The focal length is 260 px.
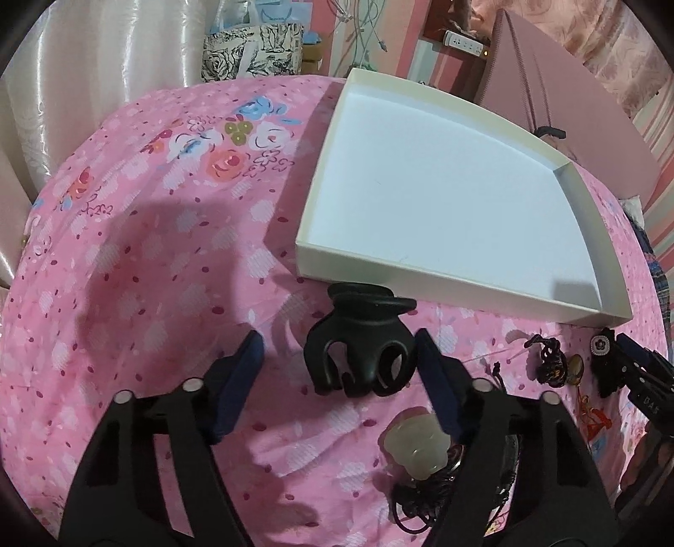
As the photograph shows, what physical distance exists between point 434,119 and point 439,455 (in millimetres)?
303

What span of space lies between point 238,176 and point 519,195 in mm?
255

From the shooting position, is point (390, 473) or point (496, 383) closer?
point (390, 473)

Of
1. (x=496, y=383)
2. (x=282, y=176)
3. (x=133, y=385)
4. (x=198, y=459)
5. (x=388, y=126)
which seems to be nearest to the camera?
(x=198, y=459)

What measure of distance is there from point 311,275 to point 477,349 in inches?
4.15

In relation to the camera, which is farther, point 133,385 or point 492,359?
point 492,359

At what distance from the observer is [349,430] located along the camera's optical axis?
105 mm

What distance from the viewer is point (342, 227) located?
15.7 centimetres

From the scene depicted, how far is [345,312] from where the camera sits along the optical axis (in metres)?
0.101

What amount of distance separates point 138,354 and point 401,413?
0.449 ft

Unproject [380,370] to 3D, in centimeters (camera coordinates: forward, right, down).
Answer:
(10.0, 1.8, 4.2)

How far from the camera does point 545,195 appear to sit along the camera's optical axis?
221 millimetres

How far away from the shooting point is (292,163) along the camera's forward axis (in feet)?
0.571

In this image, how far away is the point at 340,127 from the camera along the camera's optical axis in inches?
8.13

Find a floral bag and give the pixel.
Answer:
(252, 50)

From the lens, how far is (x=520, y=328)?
142 mm

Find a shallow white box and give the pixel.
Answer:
[455,269]

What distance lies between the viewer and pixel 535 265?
169 mm

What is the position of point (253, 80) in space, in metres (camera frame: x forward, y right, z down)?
(0.246, -0.101, -0.230)
